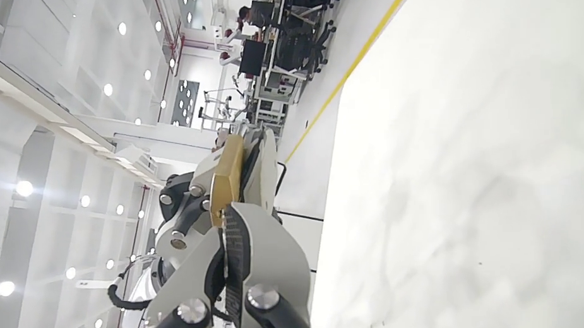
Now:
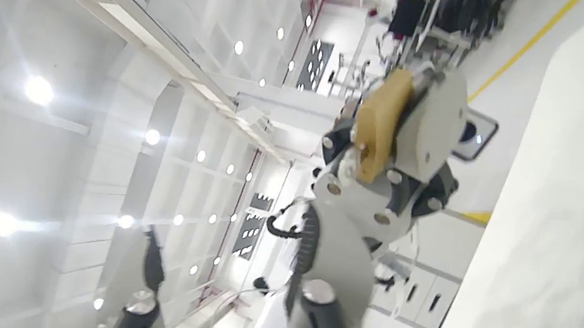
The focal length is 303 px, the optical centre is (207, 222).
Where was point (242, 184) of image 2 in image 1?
[136, 222]
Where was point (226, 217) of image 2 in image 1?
[124, 259]
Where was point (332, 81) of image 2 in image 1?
[202, 116]
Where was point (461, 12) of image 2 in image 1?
[294, 51]
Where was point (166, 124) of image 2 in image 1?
[38, 173]
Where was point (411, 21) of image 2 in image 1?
[257, 61]
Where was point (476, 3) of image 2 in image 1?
[305, 43]
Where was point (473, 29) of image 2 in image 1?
[306, 65]
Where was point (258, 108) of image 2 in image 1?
[138, 146]
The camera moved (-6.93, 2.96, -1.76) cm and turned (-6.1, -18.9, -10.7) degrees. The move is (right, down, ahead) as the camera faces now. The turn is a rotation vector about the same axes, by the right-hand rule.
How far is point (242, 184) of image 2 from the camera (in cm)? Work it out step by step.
Match in image 1: (136, 222)
Lens distortion: small
Without the rotation = (136, 222) rotated by (6.1, 18.9, 10.7) degrees = (241, 186)
Parallax in y = 186 - 184 = 2 px, too small to triangulate
Estimated depth ~ 639.3 cm
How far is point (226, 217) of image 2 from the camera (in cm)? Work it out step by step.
Match in image 1: (124, 259)
Lens distortion: small
Without the rotation = (124, 259) rotated by (6.1, 18.9, 10.7) degrees = (223, 220)
Parallax in x = 223 - 226 = -3 px, too small to triangulate
Estimated depth ~ 634.6 cm
